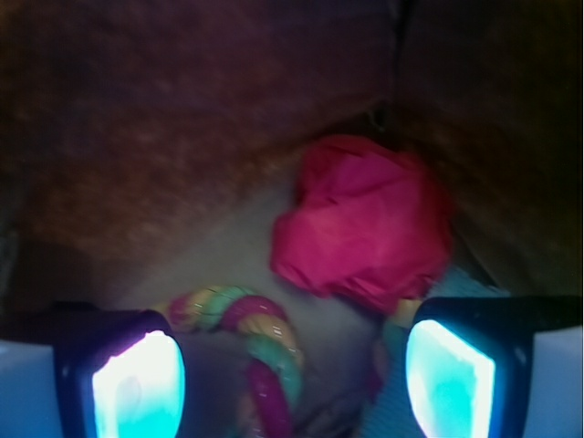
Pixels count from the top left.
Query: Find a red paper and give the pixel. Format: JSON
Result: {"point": [366, 224]}
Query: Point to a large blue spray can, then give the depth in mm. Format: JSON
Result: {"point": null, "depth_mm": null}
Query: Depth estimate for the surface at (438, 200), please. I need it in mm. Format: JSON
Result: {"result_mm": 92}
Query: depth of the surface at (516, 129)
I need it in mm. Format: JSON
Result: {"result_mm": 88}
